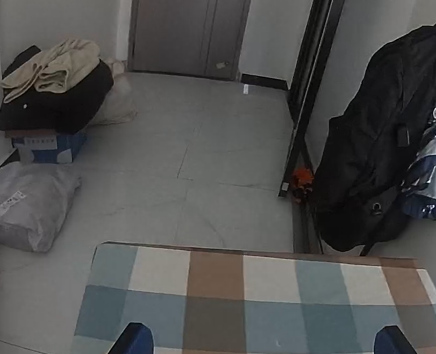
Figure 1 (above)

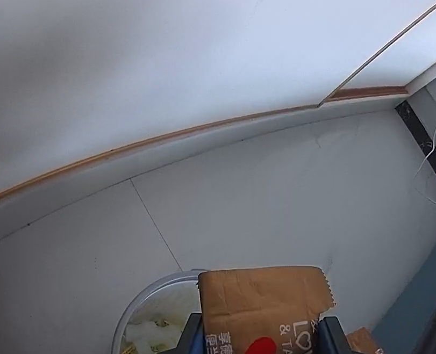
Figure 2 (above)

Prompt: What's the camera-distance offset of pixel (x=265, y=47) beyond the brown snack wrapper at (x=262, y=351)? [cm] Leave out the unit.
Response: 36.6

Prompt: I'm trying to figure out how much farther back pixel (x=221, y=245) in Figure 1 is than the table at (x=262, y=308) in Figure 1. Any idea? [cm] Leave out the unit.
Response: 68.3

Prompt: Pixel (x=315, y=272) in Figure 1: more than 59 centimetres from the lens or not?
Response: No

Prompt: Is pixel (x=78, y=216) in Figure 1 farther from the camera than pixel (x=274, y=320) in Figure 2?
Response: Yes

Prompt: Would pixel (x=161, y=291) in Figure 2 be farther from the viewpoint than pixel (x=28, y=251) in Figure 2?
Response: No

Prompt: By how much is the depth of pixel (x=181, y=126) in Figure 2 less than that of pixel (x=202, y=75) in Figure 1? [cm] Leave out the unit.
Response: 194.5

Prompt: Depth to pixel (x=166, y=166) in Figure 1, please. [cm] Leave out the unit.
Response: 135.9

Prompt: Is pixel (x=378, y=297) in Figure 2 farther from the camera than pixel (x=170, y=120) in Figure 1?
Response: No

